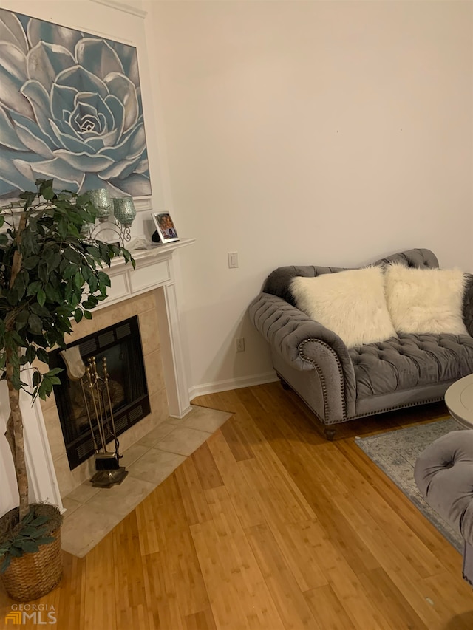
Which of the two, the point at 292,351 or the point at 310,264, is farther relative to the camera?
the point at 310,264

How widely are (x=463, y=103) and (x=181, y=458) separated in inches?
124

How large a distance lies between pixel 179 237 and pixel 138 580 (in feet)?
6.58

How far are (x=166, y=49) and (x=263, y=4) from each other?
26.2 inches

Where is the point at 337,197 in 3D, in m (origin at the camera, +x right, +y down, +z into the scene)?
(0.71, -0.83, 3.25)

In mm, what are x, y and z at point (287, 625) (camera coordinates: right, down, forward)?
(176, 1067, 1579)

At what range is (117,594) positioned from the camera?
1758mm

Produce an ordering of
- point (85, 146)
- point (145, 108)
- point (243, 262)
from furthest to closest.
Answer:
point (243, 262)
point (145, 108)
point (85, 146)

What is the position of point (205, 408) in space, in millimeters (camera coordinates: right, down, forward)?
(-214, 639, 3133)

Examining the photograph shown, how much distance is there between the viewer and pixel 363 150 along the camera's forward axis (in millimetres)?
3221

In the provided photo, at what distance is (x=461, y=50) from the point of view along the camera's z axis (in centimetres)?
323

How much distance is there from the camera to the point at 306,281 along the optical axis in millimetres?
2938

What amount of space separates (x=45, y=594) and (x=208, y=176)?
2.39 meters

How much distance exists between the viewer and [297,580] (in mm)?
1756

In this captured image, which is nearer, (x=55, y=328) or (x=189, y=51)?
(x=55, y=328)

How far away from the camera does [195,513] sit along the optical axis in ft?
7.07

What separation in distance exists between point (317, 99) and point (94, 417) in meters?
2.45

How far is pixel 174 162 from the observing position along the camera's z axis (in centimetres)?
293

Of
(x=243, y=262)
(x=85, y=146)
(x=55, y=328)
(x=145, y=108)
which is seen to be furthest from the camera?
(x=243, y=262)

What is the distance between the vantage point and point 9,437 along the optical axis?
1.74 metres

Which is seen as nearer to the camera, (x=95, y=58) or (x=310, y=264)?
(x=95, y=58)

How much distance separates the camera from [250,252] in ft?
10.4

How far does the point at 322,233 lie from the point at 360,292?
1.99 feet
